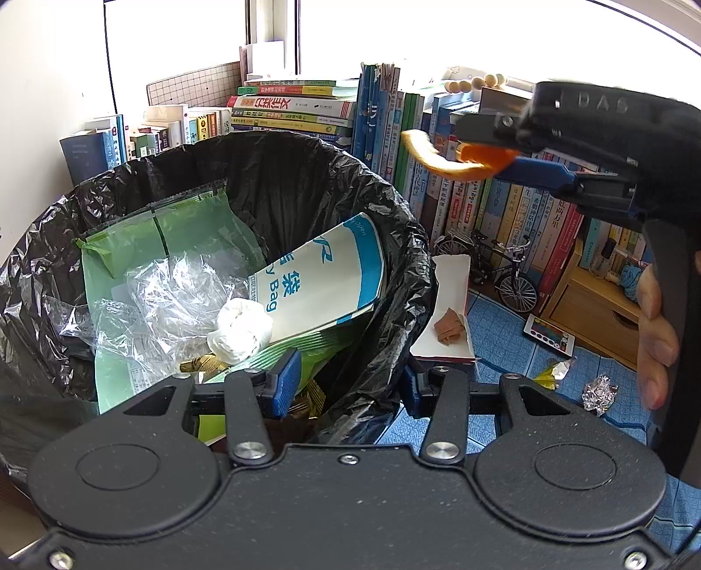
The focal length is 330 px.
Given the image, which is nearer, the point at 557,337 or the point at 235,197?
the point at 235,197

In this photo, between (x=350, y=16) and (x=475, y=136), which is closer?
(x=475, y=136)

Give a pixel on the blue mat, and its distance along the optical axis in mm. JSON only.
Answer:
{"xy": [504, 333], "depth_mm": 404}

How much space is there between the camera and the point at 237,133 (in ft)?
0.802

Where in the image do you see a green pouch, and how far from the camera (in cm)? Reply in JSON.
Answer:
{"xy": [132, 246], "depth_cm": 24.4}

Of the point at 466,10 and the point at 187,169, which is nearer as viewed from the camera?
the point at 187,169

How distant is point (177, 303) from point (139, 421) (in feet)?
0.582

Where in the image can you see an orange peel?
[432, 158]

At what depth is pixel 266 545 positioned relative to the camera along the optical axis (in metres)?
0.036

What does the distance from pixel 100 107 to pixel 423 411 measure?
688 mm

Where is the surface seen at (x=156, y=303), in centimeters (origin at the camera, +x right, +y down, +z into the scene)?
(-14.3, 2.0, 21.3)

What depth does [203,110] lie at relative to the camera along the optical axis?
0.496 metres

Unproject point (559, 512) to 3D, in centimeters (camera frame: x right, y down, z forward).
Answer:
(3.6, 4.0, 3.5)

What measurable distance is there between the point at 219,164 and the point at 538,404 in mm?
278

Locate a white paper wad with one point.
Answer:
(239,329)

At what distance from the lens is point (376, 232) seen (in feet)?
0.536

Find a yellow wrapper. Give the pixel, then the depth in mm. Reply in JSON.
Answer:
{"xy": [554, 373], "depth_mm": 337}

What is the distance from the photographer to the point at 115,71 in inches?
16.62

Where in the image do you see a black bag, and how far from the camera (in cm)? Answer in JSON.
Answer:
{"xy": [386, 228], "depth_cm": 15.8}

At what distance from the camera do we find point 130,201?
248 millimetres

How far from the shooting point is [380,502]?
4.6cm

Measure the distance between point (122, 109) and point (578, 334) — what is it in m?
0.908

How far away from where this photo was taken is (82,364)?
19.1cm
